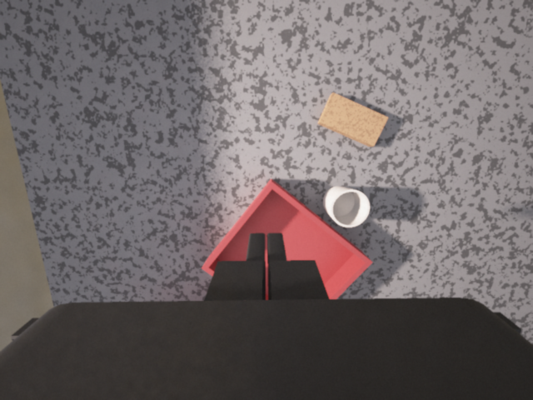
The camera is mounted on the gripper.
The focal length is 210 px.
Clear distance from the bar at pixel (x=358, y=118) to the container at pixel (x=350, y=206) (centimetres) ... 4.8 cm
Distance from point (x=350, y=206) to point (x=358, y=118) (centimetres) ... 9.0 cm
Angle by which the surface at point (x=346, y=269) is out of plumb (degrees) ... 0 degrees
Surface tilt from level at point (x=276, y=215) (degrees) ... 0 degrees
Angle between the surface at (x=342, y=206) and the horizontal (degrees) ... 0 degrees
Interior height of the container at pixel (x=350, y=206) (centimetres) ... 3.0 cm
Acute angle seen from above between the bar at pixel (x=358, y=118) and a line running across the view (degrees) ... 23 degrees
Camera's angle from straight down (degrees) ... 11 degrees
